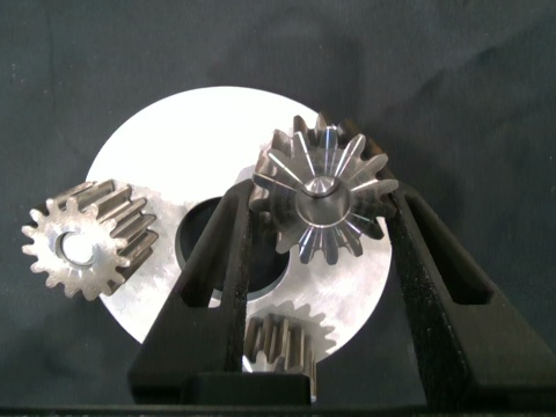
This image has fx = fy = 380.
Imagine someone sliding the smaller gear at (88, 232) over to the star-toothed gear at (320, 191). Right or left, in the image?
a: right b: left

a: right

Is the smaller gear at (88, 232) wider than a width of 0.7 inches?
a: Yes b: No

a: Yes

